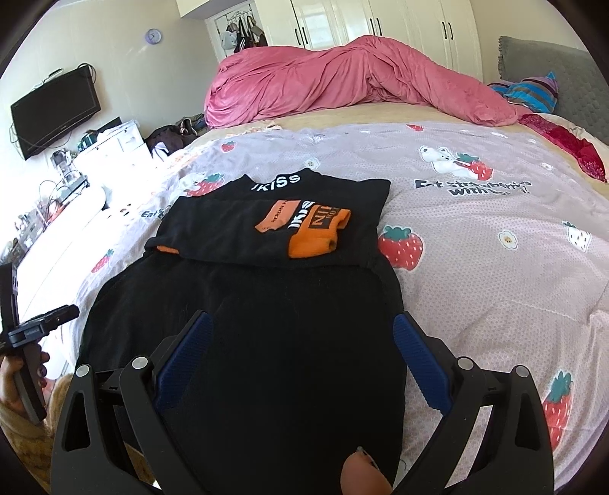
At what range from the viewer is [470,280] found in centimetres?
18.9

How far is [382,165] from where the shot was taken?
394 millimetres

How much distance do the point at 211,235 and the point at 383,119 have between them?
69.5 centimetres

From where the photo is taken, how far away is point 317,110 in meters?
1.005

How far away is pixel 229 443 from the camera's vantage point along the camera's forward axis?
0.120m

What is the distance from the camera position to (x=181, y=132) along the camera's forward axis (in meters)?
1.731

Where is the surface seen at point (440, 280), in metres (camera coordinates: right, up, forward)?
(0.135, -0.030, 0.200)

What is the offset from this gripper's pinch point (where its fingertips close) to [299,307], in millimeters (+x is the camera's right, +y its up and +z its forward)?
(-4, -14, 75)

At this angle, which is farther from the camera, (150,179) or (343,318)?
(150,179)

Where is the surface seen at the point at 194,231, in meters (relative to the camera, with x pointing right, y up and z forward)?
(-0.172, 0.030, 0.342)

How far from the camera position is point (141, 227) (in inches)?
17.24

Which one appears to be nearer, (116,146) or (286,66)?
(286,66)

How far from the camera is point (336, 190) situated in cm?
34.7

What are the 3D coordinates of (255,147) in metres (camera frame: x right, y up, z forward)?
(-0.135, 0.293, 0.613)

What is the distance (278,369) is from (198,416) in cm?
8.1

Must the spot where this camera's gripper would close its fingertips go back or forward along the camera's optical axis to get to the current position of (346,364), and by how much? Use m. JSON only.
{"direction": "forward", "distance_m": 0.022}

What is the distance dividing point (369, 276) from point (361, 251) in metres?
0.033

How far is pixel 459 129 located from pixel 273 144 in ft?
1.802

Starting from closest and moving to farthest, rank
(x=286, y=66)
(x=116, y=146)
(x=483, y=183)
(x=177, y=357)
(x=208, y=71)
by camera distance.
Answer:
1. (x=177, y=357)
2. (x=483, y=183)
3. (x=286, y=66)
4. (x=116, y=146)
5. (x=208, y=71)

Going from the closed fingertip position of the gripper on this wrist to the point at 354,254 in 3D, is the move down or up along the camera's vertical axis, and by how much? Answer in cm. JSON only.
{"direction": "up", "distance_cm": 3.2}

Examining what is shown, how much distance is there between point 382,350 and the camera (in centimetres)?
15.3

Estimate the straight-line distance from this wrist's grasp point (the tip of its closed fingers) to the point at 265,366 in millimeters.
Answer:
69

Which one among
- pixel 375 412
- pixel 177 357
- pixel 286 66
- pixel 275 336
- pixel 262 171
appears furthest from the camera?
pixel 286 66

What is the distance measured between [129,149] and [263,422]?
6.245 feet

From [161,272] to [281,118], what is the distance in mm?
972

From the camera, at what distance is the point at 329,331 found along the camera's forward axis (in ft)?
0.580

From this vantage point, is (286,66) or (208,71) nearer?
(286,66)
